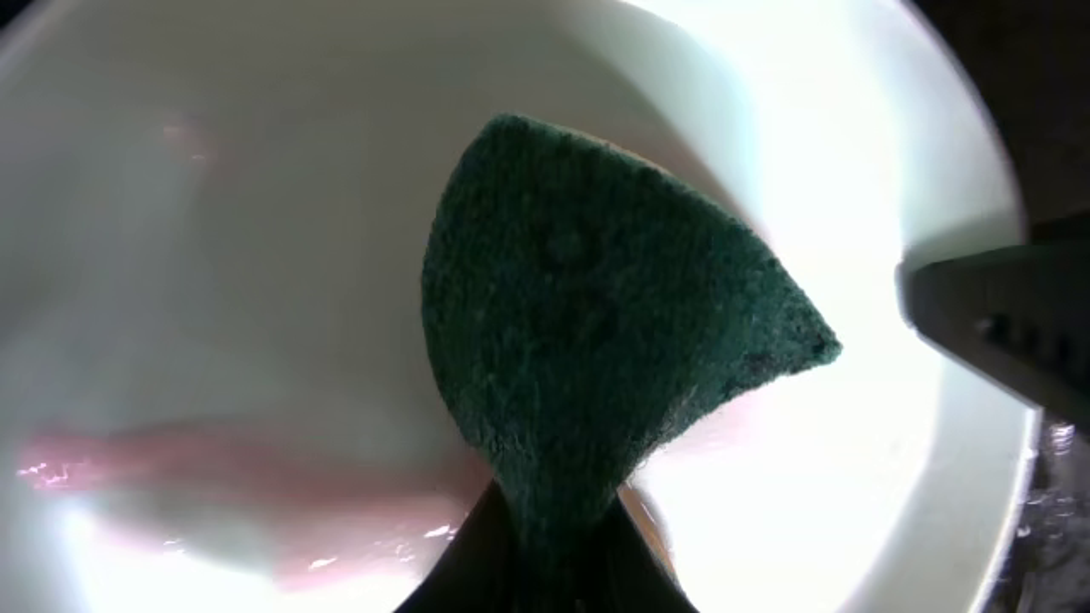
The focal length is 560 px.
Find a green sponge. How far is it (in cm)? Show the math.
Position in the image: (619, 312)
Edges: (456, 168), (670, 438)
Size in pixels = √((670 - 456)² + (438 - 168)²) = 345 px
True size ≈ 5.0 cm
Distance = focal length · true size / size in pixels = 560 · 5.0 / 345 = 8.1 cm
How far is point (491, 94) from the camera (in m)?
0.091
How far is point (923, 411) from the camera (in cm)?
11.9
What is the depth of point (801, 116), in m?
0.107
